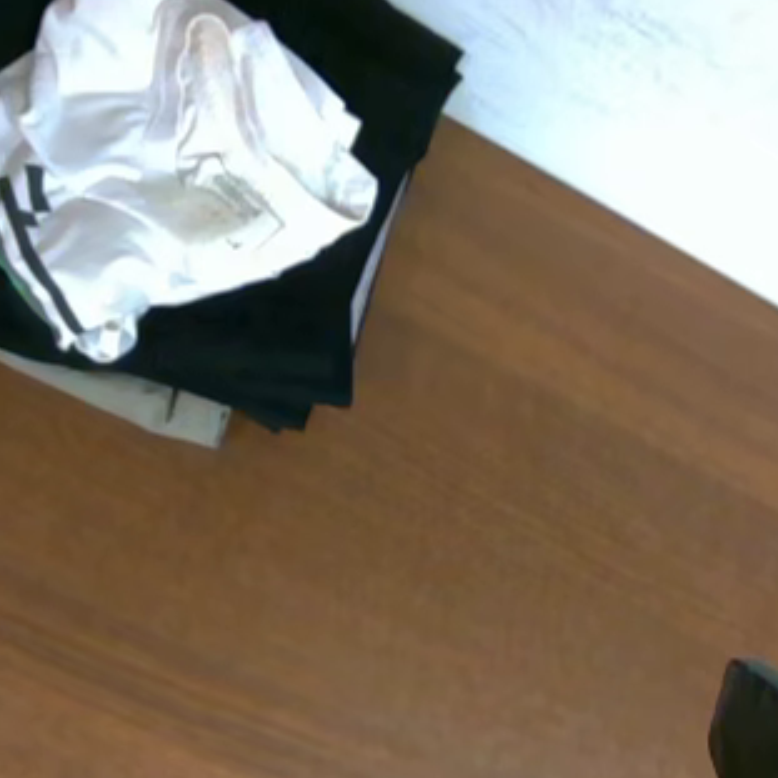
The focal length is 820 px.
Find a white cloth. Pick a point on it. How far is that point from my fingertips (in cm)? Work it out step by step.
Where the fingertips would meet: at (319, 710), depth ≈ 9.5 cm
White cloth: at (143, 168), depth ≈ 41.3 cm
Forward = object depth - fingertip depth = 41.3 - 9.5 = 31.8 cm
Right of the fingertips ≈ -9.3 cm
Down from the fingertips ≈ -16.3 cm
Straight-line distance = √(forward² + right² + down²) = √(31.8² + (-9.3)² + (-16.3)²) = 36.9 cm
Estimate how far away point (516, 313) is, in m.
0.528
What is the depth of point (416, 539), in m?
0.474
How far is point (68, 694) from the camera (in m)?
0.406
